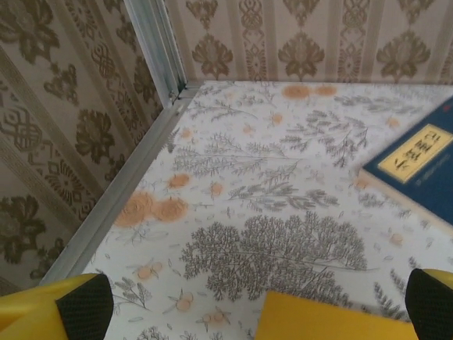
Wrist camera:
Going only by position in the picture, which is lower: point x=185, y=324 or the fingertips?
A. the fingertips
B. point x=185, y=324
B
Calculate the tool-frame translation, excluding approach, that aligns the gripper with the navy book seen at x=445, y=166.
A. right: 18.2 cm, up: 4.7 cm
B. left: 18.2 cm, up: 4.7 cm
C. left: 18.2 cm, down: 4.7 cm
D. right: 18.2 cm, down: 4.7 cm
D
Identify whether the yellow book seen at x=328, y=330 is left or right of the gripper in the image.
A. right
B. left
A
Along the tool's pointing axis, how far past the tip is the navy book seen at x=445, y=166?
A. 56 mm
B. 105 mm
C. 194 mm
C
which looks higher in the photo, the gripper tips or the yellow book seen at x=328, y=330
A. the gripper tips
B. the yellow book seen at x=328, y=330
A
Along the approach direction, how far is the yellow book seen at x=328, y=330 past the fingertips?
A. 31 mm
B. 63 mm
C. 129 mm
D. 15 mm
B
